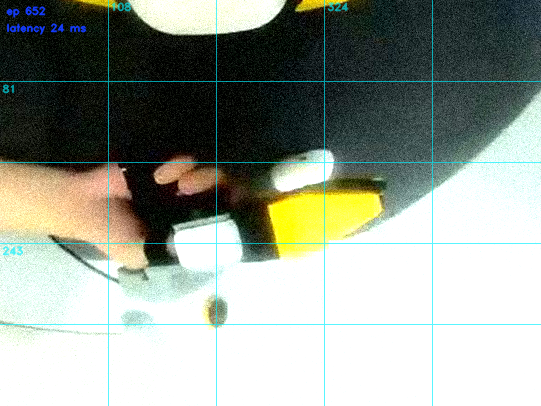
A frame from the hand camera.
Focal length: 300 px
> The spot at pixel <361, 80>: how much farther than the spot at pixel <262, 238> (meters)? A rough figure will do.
0.05m
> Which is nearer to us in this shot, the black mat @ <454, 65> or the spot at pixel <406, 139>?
the black mat @ <454, 65>
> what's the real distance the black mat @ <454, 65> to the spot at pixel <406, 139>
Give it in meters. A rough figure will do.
0.11m
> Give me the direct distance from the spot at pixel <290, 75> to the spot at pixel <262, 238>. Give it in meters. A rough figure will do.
0.10m
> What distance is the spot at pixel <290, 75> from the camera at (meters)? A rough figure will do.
0.17m
